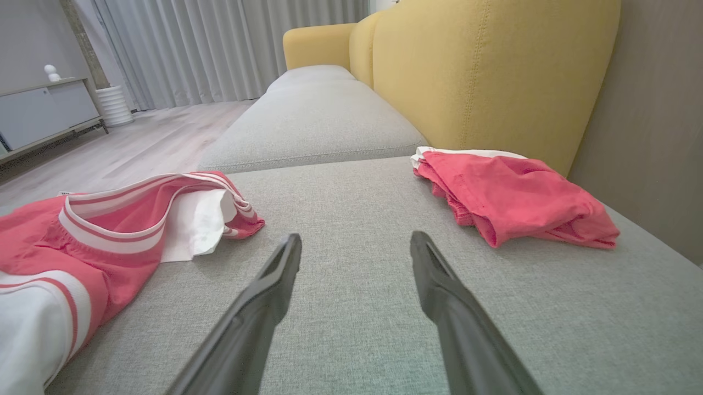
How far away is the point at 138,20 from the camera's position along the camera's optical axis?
2856 millimetres

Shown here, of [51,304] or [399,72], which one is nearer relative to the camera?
[51,304]

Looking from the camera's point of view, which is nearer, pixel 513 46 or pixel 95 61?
pixel 513 46

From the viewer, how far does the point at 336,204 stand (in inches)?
11.87

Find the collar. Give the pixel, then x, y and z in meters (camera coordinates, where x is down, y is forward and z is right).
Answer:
(126, 219), at (0.000, 0.225, -0.192)

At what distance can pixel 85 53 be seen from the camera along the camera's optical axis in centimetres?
244.4

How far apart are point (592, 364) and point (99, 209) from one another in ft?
1.221

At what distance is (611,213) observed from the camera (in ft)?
0.950

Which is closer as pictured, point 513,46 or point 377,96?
point 513,46

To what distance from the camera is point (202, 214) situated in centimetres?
23.1

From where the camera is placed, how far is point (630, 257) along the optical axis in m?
0.224

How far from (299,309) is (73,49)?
3786 mm

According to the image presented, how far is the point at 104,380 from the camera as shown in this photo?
15.7 centimetres

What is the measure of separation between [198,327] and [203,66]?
12.833 ft

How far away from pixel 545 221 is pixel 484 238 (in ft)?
0.158

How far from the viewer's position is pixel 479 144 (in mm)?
575

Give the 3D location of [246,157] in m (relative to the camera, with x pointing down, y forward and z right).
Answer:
(-0.134, 0.585, -0.229)

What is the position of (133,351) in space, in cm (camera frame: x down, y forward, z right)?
(8.6, 17.0, -14.2)
